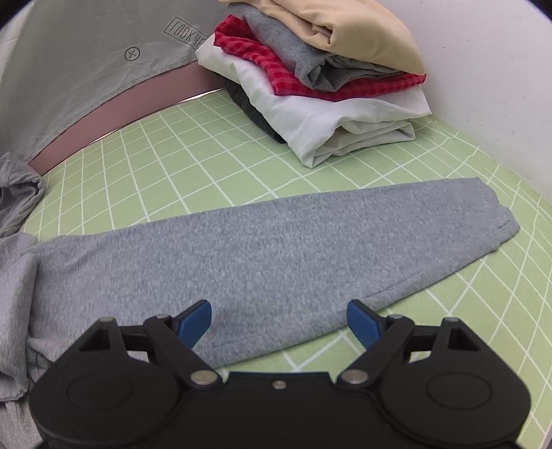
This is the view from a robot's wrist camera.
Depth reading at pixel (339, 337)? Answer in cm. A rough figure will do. The depth of pixel (339, 337) is 16 cm.
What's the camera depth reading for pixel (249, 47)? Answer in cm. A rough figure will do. From the lens, pixel (249, 47) is about 25 cm away.
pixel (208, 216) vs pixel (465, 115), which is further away Ranking pixel (208, 216) and pixel (465, 115) by depth, the farther comes out as pixel (465, 115).
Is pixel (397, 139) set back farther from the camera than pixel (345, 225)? yep
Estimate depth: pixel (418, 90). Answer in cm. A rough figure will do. The estimated depth of pixel (418, 90) from the camera is 30 cm.
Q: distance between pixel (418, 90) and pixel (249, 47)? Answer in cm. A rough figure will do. The direct distance between pixel (418, 90) and pixel (249, 47) works out to 25 cm.
